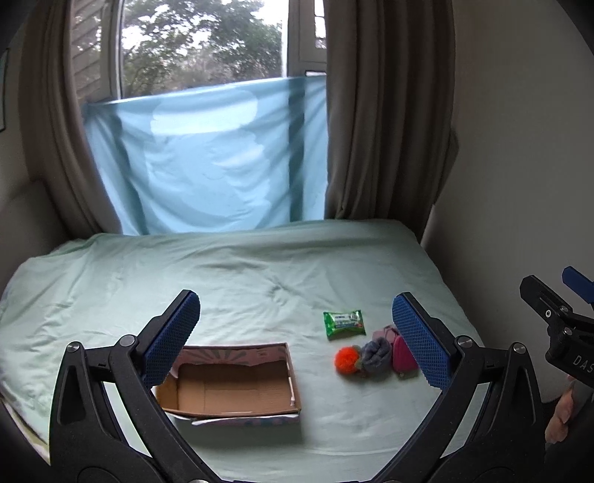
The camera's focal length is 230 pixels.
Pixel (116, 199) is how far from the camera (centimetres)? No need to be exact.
About 99 cm
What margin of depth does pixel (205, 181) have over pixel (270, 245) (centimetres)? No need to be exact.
About 24 cm
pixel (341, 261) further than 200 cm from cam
No
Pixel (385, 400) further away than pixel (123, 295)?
No
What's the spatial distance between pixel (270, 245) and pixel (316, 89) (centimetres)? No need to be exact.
About 70 cm
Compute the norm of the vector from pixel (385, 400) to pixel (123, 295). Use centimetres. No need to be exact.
About 91 cm
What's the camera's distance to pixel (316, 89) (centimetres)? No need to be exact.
About 87 cm
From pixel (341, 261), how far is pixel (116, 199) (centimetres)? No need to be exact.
About 122 cm
